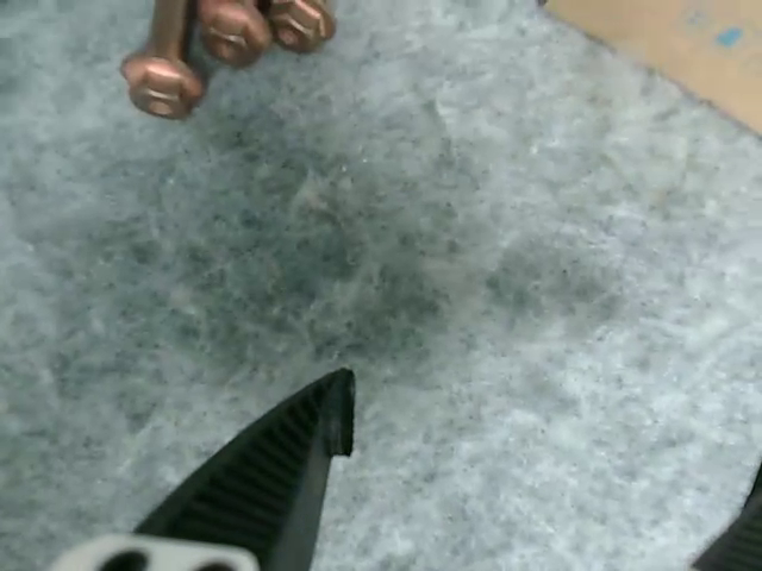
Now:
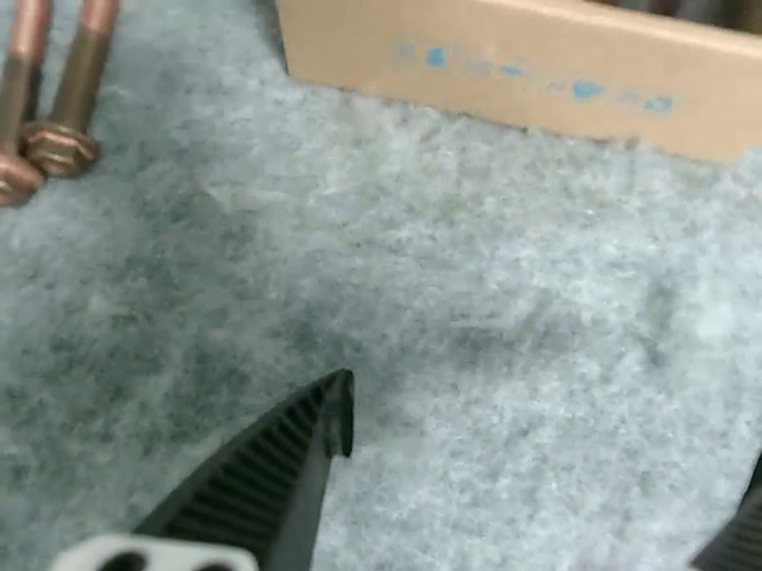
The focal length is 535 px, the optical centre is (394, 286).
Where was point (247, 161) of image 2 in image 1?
[474, 86]
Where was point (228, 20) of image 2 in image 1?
out of view
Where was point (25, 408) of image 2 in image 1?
[206, 273]
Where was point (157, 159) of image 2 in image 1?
[385, 57]
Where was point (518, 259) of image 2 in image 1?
[724, 274]
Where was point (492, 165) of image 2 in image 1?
[720, 167]
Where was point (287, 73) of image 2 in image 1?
[539, 2]
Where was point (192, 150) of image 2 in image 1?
[421, 57]
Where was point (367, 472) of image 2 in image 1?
[521, 441]
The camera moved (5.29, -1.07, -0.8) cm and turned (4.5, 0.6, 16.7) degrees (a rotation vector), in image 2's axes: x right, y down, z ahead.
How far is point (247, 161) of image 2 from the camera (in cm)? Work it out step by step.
In image 1: (474, 86)
Lens distortion: small
Corrected for the turn = (474, 86) rotated by (-4.5, -0.6, -16.7) degrees = (413, 119)
Parallax in x = 413 − 247 = 166 px
Pixels from centre = 413 − 394 = 19 px
Depth = (focal length × move right − pixels from centre × move ahead) / parallax = (535 × 5.29 − 19 × (-0.8)) / 166 = (2830.15 − (-15.2)) / 166 = 2845.35 / 166 = 17.1 cm
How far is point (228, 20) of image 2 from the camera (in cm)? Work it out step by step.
In image 1: out of view, so can't triangulate
Estimated depth ≈ 18.0 cm
